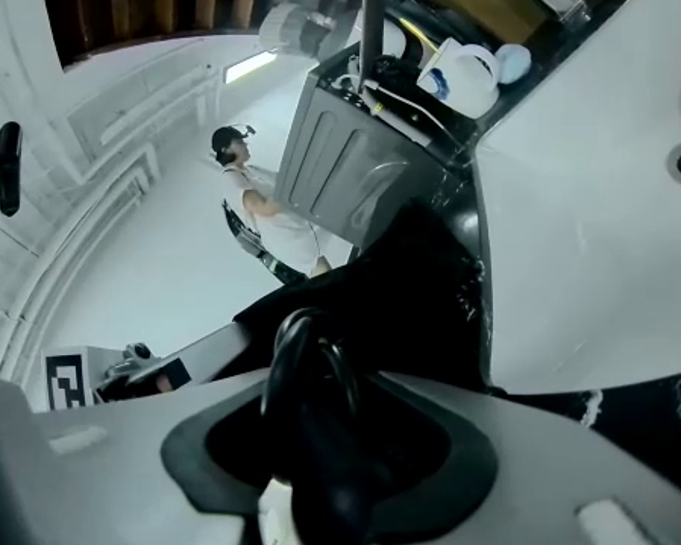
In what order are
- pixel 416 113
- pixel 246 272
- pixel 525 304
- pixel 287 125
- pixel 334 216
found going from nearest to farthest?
pixel 525 304 → pixel 416 113 → pixel 334 216 → pixel 246 272 → pixel 287 125

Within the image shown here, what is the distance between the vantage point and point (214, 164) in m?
2.139

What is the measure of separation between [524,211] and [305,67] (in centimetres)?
483.9

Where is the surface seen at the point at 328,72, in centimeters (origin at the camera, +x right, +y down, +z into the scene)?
(-2.5, -49.4, 45.0)

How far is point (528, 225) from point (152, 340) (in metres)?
2.151

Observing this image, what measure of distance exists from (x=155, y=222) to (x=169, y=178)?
0.532 m

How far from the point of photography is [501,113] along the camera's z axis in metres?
0.216

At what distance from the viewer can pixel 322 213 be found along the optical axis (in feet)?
2.776

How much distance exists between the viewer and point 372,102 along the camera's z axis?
0.460 metres

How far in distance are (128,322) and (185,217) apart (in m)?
1.053

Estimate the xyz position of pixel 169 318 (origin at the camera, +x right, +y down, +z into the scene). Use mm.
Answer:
(-1358, 386, 1563)

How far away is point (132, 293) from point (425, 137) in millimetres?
2212

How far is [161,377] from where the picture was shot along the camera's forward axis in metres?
0.132

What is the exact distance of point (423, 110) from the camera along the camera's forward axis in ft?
1.569

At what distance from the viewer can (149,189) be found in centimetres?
176.6

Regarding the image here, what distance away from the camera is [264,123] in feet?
8.414

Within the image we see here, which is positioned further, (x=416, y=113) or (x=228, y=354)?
(x=416, y=113)

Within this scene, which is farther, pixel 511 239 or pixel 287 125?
pixel 287 125

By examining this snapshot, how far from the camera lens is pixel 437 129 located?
0.502 metres

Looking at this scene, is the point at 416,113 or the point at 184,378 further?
the point at 416,113

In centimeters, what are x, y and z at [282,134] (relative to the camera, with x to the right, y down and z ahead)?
(-73.7, -178.0, 260.9)

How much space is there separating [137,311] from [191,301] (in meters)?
0.469

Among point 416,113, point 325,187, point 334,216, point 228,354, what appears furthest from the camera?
point 334,216
